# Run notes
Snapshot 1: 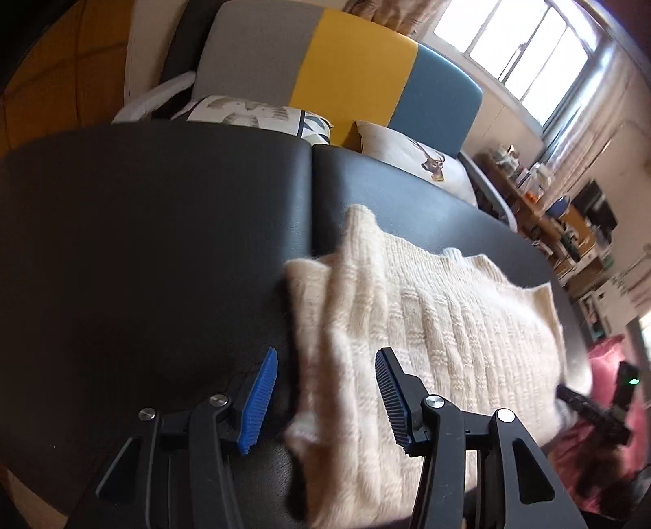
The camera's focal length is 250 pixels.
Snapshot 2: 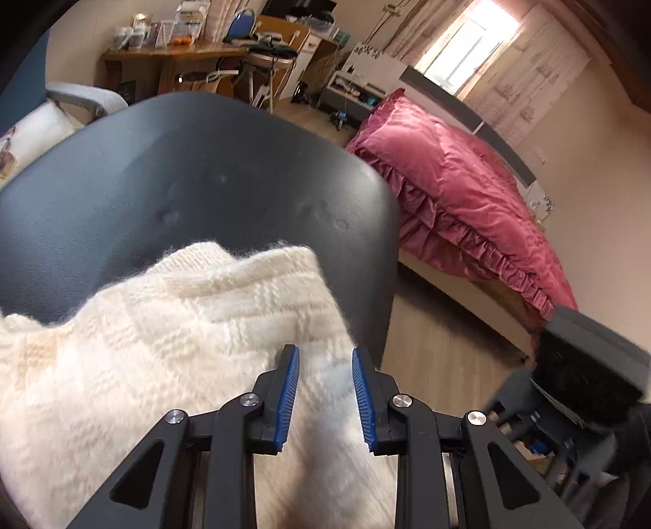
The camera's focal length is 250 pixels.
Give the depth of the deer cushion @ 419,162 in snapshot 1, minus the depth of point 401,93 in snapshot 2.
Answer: -109.1 centimeters
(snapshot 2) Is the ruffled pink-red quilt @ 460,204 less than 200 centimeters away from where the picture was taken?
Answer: Yes
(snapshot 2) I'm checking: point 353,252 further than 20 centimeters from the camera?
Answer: Yes
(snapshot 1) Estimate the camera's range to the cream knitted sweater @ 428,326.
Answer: 21.0 centimeters
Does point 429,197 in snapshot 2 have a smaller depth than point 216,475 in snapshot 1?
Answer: No
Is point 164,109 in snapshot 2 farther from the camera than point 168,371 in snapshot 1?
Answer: Yes
